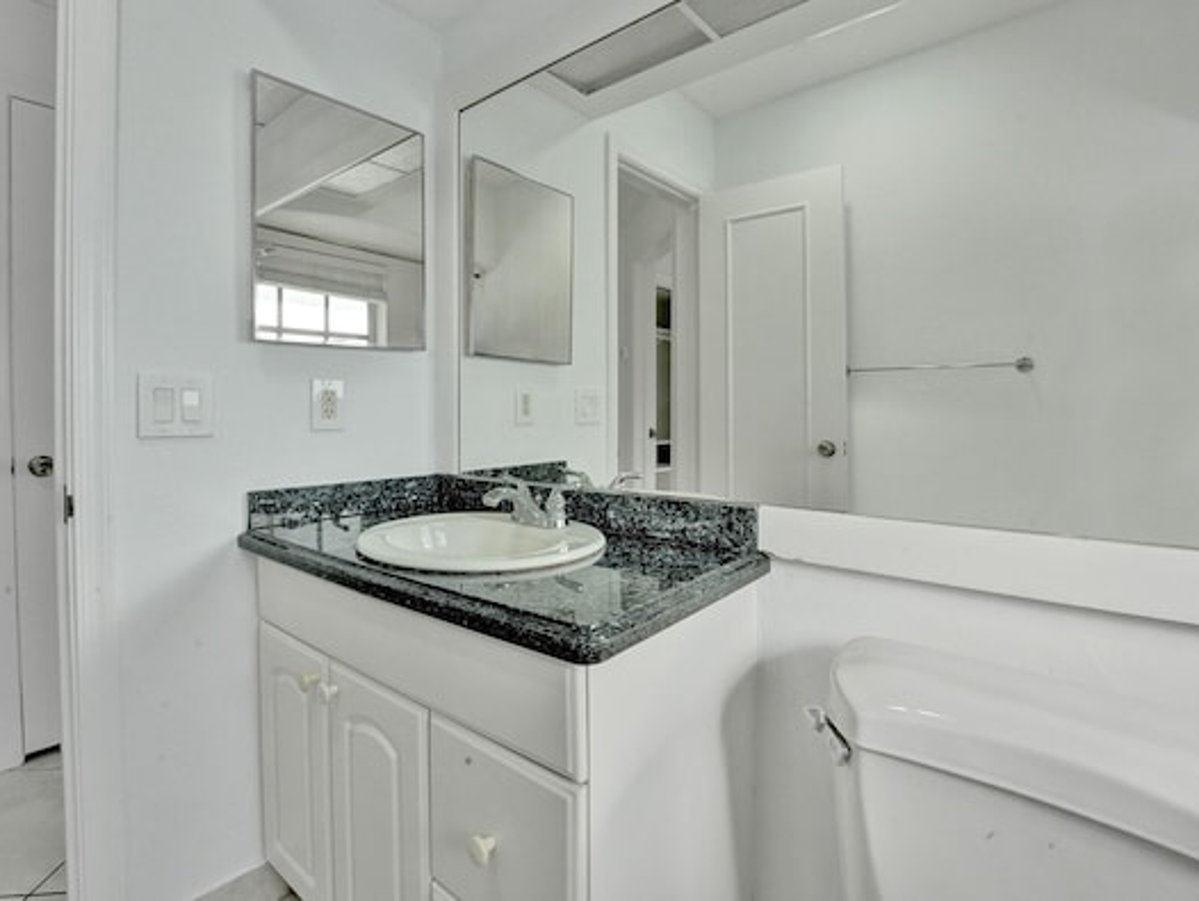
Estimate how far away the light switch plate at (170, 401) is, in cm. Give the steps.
Endpoints: (136, 405), (212, 405)
True size: about 15.9 cm
Size in the image = 212 - 136 = 76 px
Focal length: about 600 px
Depth = focal length * true size / size in the image = 600 * 15.9 / 76 = 125.5 cm
